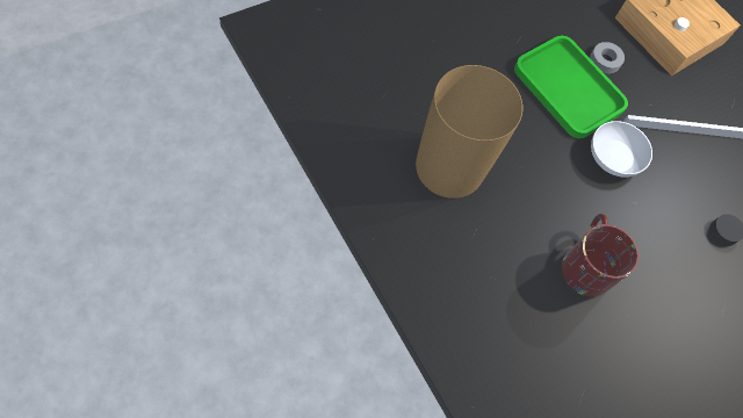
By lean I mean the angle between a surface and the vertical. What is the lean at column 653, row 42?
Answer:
0°
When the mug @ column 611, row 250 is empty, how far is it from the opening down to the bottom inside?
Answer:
0.09m
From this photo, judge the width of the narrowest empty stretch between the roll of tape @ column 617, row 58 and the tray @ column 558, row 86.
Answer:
0.01m
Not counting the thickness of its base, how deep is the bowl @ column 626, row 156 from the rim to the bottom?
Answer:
0.03m
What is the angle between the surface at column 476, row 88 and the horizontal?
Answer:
89°
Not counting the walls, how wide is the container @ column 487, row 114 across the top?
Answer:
0.14m
